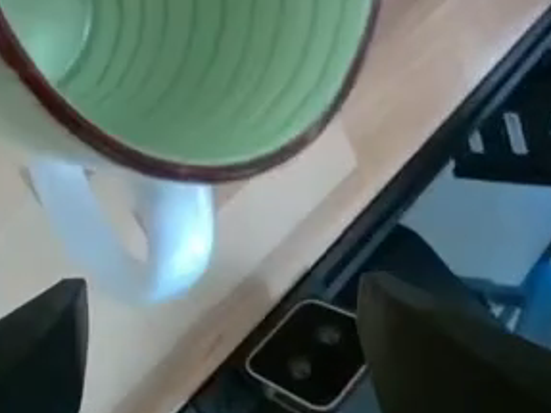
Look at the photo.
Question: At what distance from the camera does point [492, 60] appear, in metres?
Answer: Close to 0.384 m.

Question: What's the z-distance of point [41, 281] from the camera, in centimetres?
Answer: That's 19.2 cm.

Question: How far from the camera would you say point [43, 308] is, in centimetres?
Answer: About 8.7 cm from the camera.

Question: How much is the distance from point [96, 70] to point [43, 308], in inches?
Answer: Looks like 4.3 in.

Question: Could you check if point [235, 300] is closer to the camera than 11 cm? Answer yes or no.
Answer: no

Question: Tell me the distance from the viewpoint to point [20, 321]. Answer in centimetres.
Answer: Depth: 8.2 cm.

